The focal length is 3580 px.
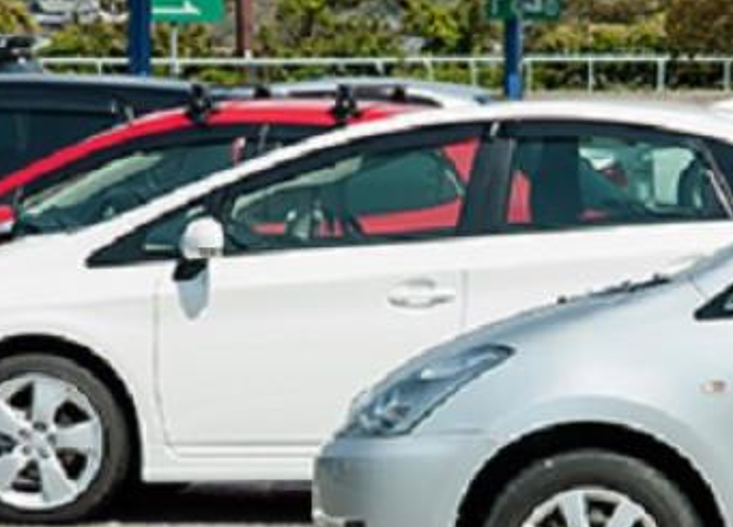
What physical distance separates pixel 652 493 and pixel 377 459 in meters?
0.82

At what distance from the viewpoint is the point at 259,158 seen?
13.8 meters

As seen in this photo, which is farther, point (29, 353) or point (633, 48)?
point (633, 48)

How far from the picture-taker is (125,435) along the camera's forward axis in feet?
43.5

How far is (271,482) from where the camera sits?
14400 millimetres

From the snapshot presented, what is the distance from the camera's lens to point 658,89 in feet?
191

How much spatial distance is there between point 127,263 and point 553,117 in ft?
5.61

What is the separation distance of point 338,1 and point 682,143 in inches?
2536

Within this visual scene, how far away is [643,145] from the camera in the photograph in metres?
12.7

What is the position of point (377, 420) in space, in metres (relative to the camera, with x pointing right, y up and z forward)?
(0.03, -0.45, 10.31)

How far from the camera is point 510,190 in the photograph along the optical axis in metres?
12.7

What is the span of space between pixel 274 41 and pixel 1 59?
56038mm

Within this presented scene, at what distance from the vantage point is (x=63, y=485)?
528 inches

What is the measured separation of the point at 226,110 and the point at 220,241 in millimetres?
2223

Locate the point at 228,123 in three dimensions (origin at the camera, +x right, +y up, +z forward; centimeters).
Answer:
(-57, 57, 1478)

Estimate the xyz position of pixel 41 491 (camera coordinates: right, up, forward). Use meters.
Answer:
(-1.22, -0.86, 13.48)

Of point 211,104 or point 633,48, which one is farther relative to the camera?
point 633,48

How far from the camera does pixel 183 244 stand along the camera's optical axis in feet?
41.9

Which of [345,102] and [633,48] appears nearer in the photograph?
[345,102]

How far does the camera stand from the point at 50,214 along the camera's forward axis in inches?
585

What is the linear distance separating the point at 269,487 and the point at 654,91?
146ft
